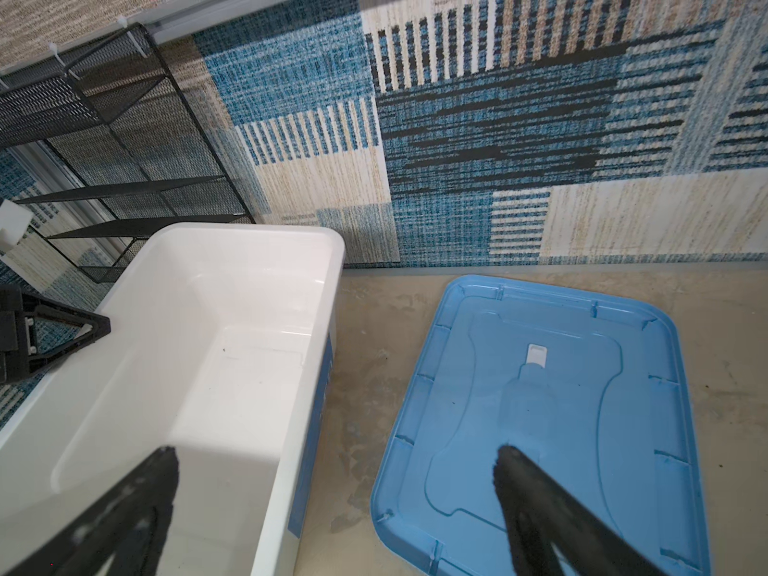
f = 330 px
<question>Hand placement for shoving the blue lid away from the gripper: right or left side of it, from the camera's view?</question>
<answer>left</answer>
<question>Should a centred tool travel away from or towards the left side of the frame to grab the white tub located at (199, 377)?</question>
<answer>towards</answer>
